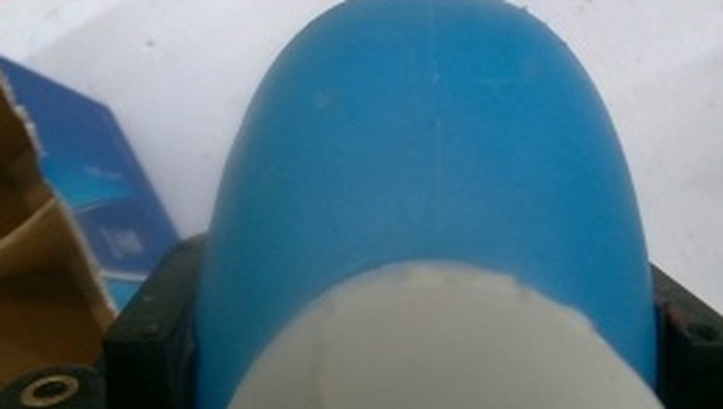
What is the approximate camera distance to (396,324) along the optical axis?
60mm

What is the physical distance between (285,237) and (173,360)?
0.021 m

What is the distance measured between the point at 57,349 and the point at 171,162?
6.60 inches

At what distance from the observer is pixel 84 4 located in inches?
18.80

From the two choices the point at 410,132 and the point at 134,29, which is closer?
the point at 410,132

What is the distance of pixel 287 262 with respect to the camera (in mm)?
73

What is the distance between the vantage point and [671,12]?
0.513 meters

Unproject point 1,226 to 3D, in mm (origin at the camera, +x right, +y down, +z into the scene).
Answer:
(-248, 15, 404)

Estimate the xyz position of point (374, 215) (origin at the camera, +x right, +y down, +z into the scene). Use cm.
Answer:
(0.1, 0.1, 7.2)

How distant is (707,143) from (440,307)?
535 millimetres

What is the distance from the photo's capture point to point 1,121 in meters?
0.392

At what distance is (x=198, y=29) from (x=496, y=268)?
0.457 metres

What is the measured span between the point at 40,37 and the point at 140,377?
1.608 ft

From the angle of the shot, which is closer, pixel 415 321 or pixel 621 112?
pixel 415 321

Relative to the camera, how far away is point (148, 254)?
38.5cm

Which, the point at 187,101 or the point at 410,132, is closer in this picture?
the point at 410,132

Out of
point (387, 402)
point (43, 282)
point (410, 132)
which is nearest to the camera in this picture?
point (387, 402)

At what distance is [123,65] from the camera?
0.479 metres

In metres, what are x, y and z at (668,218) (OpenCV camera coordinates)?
(0.256, 0.012, 0.512)

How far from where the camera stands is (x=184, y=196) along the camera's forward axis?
48.1 centimetres

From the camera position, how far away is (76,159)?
0.355 metres

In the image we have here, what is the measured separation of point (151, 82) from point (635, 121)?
39.6 centimetres

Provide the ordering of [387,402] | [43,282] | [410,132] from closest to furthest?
[387,402] < [410,132] < [43,282]
